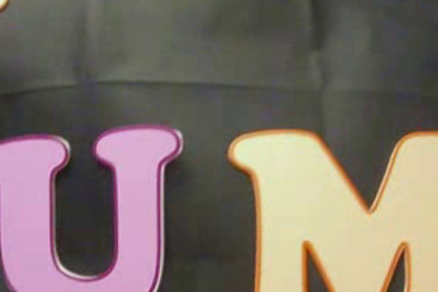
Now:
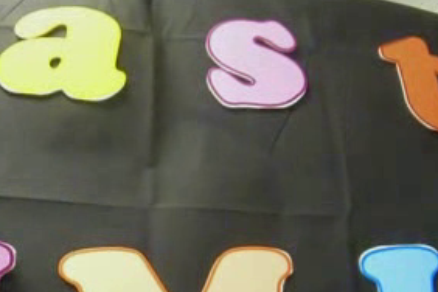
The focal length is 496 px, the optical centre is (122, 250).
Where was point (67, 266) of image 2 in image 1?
[238, 150]
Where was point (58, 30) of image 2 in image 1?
out of view
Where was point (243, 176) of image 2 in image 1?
[413, 60]
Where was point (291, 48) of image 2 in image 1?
out of view
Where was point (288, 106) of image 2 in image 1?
out of view
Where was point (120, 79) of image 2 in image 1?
out of view
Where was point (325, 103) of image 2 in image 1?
out of view
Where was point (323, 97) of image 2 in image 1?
out of view
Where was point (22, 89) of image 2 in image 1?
out of view
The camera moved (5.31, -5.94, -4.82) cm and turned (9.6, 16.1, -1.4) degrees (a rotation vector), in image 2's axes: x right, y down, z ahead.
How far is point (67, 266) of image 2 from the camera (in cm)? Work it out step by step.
In image 1: (238, 150)
Lens distortion: too large to triangulate
Depth by eye ≈ 71.5 cm
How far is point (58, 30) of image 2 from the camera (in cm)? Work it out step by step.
In image 1: out of view, so can't triangulate
Depth by eye ≈ 85.8 cm
